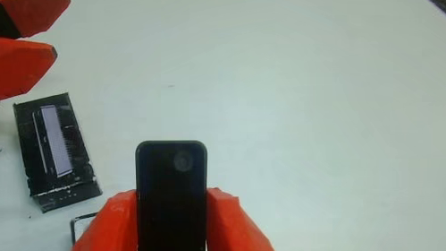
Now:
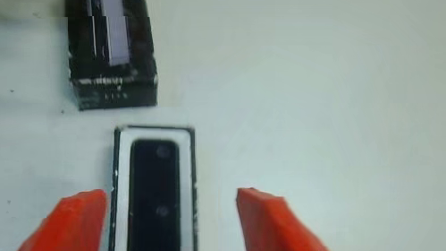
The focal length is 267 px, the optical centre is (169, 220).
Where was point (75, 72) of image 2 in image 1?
[33, 189]
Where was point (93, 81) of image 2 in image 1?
[48, 192]
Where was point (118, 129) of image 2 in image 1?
[72, 221]
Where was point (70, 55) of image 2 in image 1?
[27, 177]
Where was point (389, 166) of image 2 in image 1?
[287, 195]
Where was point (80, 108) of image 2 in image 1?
[43, 211]
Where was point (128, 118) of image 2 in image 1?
[80, 209]
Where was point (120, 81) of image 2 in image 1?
[68, 187]
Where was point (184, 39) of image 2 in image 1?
[113, 142]
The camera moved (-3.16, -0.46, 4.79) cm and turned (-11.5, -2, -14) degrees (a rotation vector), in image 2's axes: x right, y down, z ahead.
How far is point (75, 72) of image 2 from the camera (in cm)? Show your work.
Same point in image 1: (33, 189)
Lens distortion: small
Corrected for the turn = (33, 189) rotated by (11.5, 2, 14) degrees = (56, 101)
Disparity in y = 101 − 72 = 29 px
Pixels from centre = 101 − 220 = -119 px
Depth = (focal length × move down − pixels from centre × move ahead) ÷ disparity = (267 × (-0.46) − (-119) × 4.79) ÷ 29 = (-122.82 − (-570.01)) ÷ 29 = 447.19 ÷ 29 = 15.4 cm
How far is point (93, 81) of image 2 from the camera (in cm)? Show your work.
Same point in image 1: (48, 192)
Lens distortion: small
Corrected for the turn = (48, 192) rotated by (11.5, 2, 14) degrees = (70, 108)
Disparity in y = 108 − 81 = 27 px
Pixels from centre = 108 − 220 = -112 px
Depth = (focal length × move down − pixels from centre × move ahead) ÷ disparity = (267 × (-0.46) − (-112) × 4.79) ÷ 27 = (-122.82 − (-536.48)) ÷ 27 = 413.66 ÷ 27 = 15.3 cm
